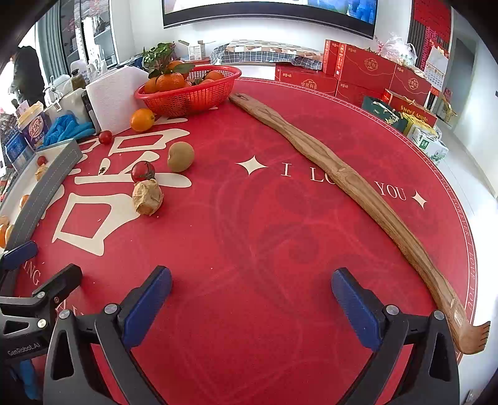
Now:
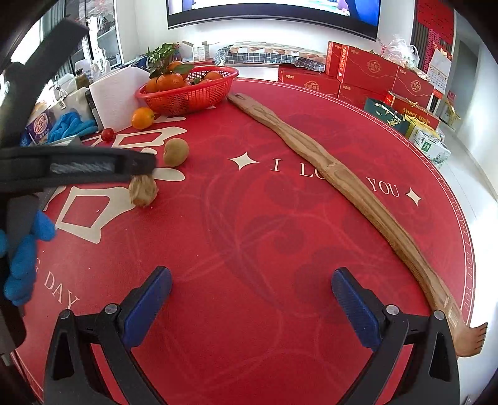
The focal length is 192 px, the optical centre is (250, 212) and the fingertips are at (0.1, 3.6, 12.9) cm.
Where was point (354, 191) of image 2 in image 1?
[365, 195]
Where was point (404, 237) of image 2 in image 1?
[413, 241]
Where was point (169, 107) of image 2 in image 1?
[169, 108]
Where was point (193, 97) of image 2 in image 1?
[195, 98]
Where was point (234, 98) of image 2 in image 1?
[237, 99]
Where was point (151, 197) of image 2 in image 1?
[157, 205]
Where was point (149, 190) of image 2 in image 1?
[155, 196]
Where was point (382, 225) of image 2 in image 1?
[392, 230]
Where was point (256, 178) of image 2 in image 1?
[267, 184]
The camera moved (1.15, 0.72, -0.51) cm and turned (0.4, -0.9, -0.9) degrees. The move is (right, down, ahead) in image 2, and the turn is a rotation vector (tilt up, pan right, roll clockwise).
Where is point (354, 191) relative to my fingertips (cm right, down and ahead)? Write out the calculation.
Same point in image 1: (365, 195)
Lens distortion: too large to triangulate
Depth by eye ≈ 14.7 cm
Right of the camera ≈ 8.9 cm
Down from the camera ≈ -1.8 cm
From the fingertips = (right, down, depth) - fingertips = (8.9, -1.8, 14.7) - (0.1, 3.6, 12.9) = (8.8, -5.4, 1.8) cm
Is that point where the fingertips would close? no
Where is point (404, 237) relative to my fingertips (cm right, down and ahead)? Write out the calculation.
Same point in image 1: (413, 241)
Lens distortion: too large to triangulate
Depth by eye ≈ 11.9 cm
Right of the camera ≈ 12.6 cm
Down from the camera ≈ 2.0 cm
From the fingertips = (right, down, depth) - fingertips = (12.6, 2.0, 11.9) - (0.1, 3.6, 12.9) = (12.5, -1.6, -1.0) cm
Is that point where the fingertips would close? no
